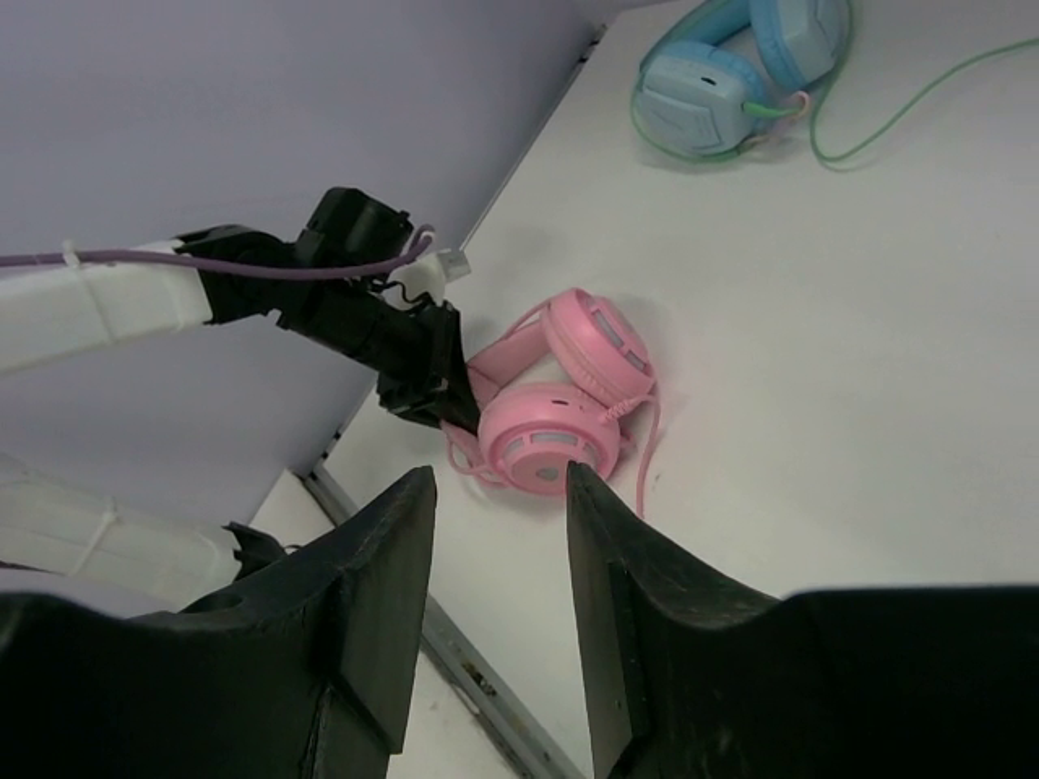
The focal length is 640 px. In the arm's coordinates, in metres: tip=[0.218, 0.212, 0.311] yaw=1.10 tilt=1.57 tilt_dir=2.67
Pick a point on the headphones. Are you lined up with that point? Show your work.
Headphones: pixel (539, 426)
Spot straight below the gripper: (865, 715)
Offset right in the picture ≈ -0.135 m
Offset up in the picture ≈ 0.197 m
Picture right, in the arm's axes = (cos(yaw), sin(yaw)) = (cos(1.10), sin(1.10)) = (0.454, 0.891)
Picture up, in the arm's axes = (-sin(yaw), cos(yaw)) = (-0.891, 0.454)
Move = offset right × picture right + offset up × picture up = -0.135 × (0.454, 0.891) + 0.197 × (-0.891, 0.454) = (-0.237, -0.031) m
Target = tip + move = (0.218, 0.212) + (-0.237, -0.031) = (-0.019, 0.181) m
Length of the move = √((-0.237)² + (-0.031)²) = 0.239 m
Lined up (within 0.02 m)? 0.239 ≥ 0.02, so no
